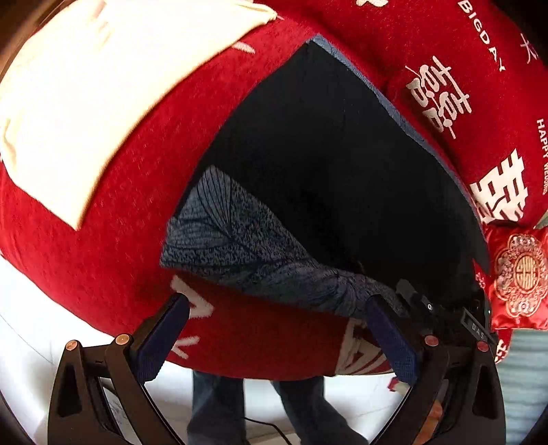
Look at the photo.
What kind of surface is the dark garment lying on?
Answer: It is lying on a red fabric cover, like a bedspread, with pale printed characters.
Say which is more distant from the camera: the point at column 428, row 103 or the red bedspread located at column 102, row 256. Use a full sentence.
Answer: Out of the point at column 428, row 103 and the red bedspread located at column 102, row 256, the one further from the camera is the point at column 428, row 103.
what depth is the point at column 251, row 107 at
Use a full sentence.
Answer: The point at column 251, row 107 has a depth from the camera of 13.5 centimeters.
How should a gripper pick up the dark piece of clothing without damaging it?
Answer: Pinch a fold gently and lift slowly
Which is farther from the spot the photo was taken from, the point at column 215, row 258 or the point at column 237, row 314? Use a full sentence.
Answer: As for the point at column 215, row 258 and the point at column 237, row 314, the farther away is the point at column 237, row 314.
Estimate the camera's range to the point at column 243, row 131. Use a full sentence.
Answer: From where the picture was taken, the point at column 243, row 131 is about 13.1 centimeters away.
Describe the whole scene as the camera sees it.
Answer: A black garment with a dark grey, patterned-looking underside or lining is spread over a red fabric cover, with a cream cloth at the upper left. Red fabric with white lettering and Chinese characters, along with a shiny red cushion with a gold emblem, is on the right. Two dark gripper fingers reach in from the bottom, and a person's legs in dark trousers are visible below on a pale floor.
